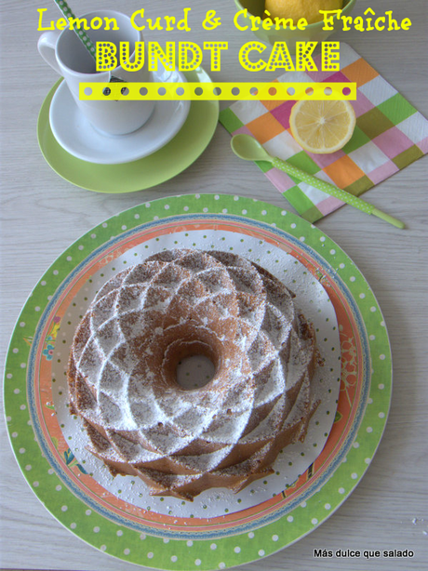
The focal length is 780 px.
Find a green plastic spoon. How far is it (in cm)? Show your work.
Position in the image: (260, 154)
Opposite edges: (231, 141), (404, 227)
Size in pixels = sqrt((404 - 231)^2 + (227 - 141)^2) = 193 px
True size ≈ 20.4 cm
Distance from the camera = focal length * true size / size in pixels = 780 * 20.4 / 193 = 82.4 cm
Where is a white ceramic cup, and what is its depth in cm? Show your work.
Position in the image: (85, 71)
Opposite edges: (68, 26), (135, 130)
Size in pixels = sqrt((135 - 68)^2 + (130 - 26)^2) = 124 px
True size ≈ 12.2 cm
Distance from the camera = focal length * true size / size in pixels = 780 * 12.2 / 124 = 76.7 cm
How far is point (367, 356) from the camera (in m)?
0.74
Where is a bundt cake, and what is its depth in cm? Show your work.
Position in the image: (175, 333)
Opposite edges: (89, 448), (292, 301)
Size in pixels = sqrt((292 - 89)^2 + (448 - 301)^2) = 251 px
True size ≈ 21.8 cm
Distance from the camera = focal length * true size / size in pixels = 780 * 21.8 / 251 = 67.7 cm
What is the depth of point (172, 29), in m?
0.89
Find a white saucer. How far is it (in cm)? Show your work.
Position in the image: (118, 144)
Opposite edges: (53, 133), (185, 118)
Size in pixels = sqrt((185 - 53)^2 + (133 - 118)^2) = 133 px
True size ≈ 13.9 cm
Distance from the camera = focal length * true size / size in pixels = 780 * 13.9 / 133 = 81.5 cm
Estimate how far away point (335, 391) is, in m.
0.72
